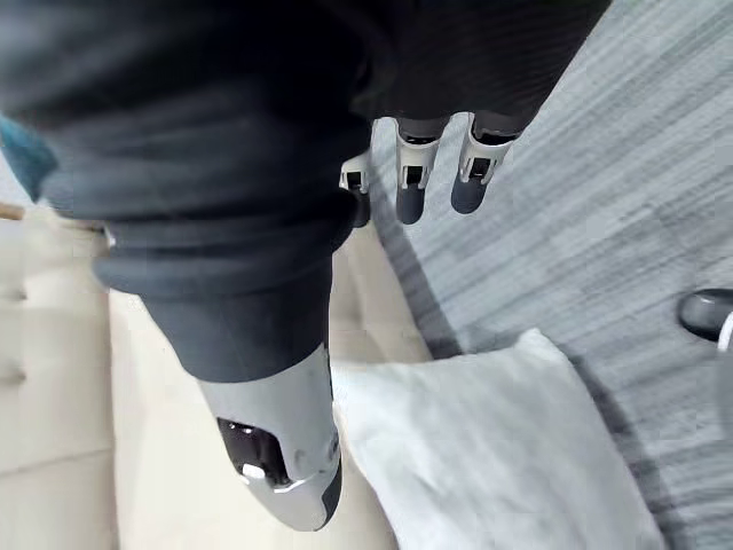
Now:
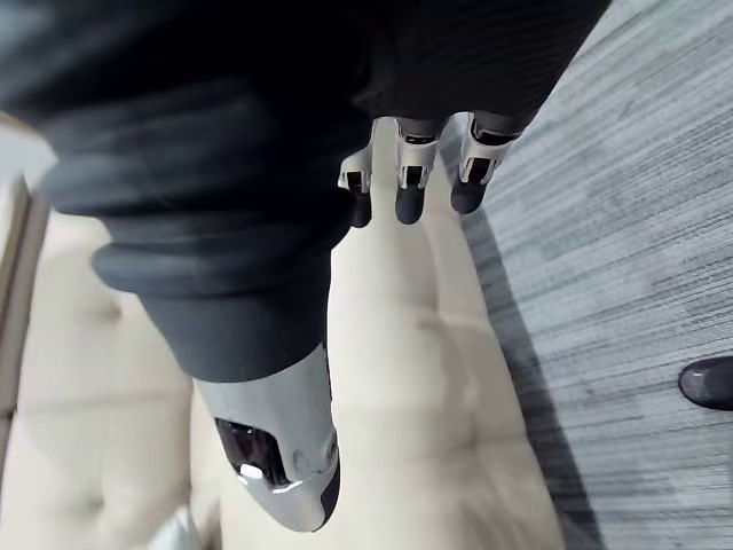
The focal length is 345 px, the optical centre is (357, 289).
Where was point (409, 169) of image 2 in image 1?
on the gripper
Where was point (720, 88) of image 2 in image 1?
[580, 93]
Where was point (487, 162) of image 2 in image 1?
on the gripper
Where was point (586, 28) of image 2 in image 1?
on the gripper
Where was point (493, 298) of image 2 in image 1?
[418, 303]
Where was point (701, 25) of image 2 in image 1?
hidden
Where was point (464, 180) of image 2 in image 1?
on the gripper
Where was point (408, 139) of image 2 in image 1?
on the gripper
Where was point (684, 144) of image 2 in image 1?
[556, 146]
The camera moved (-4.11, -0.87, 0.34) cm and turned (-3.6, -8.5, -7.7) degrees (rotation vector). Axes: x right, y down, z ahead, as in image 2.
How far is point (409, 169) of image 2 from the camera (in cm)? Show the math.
In image 1: it moves with the camera, so can't triangulate
Depth by eye ≈ 16.3 cm
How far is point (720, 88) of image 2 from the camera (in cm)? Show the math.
In image 1: (580, 93)
Lens distortion: too large to triangulate
Depth by eye ≈ 51.6 cm
